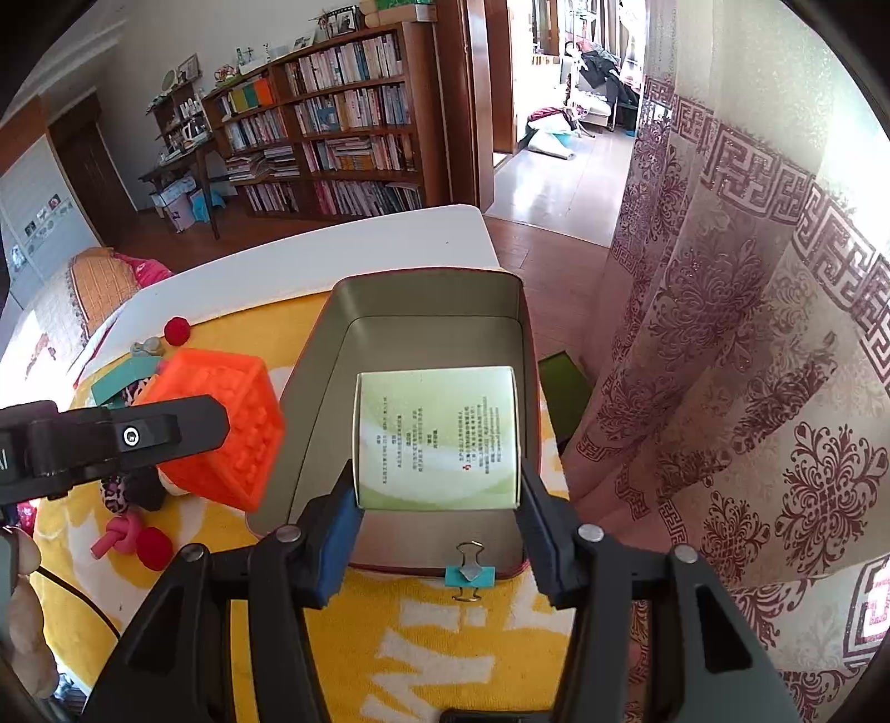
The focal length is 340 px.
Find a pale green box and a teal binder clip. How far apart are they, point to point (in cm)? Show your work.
Pale green box: pixel (437, 434), depth ≈ 10.2 cm
Teal binder clip: pixel (470, 573), depth ≈ 15.0 cm
Difference in the image plane ≈ 8.1 cm
Depth difference = 15.0 − 10.2 = 4.8 cm
Total distance = √(difference in the image plane² + depth difference²) = √(8.1² + 4.8²) = 9.4 cm
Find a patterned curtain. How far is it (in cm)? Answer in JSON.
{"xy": [723, 390], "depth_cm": 21.4}
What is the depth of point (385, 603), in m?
0.193
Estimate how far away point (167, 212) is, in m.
2.194
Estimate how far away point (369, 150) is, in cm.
140.8
